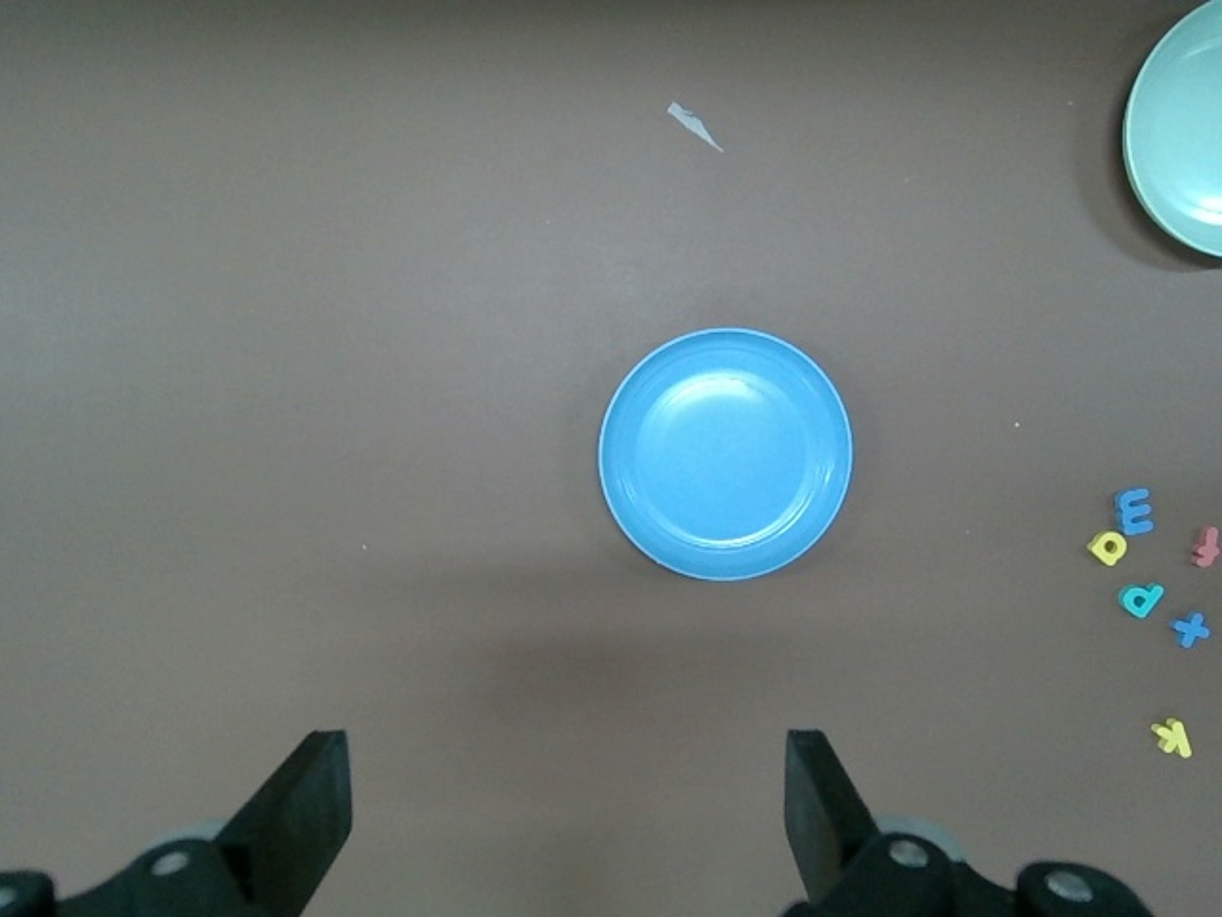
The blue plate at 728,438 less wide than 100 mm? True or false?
False.
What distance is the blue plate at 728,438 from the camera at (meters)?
About 0.590 m from the camera.
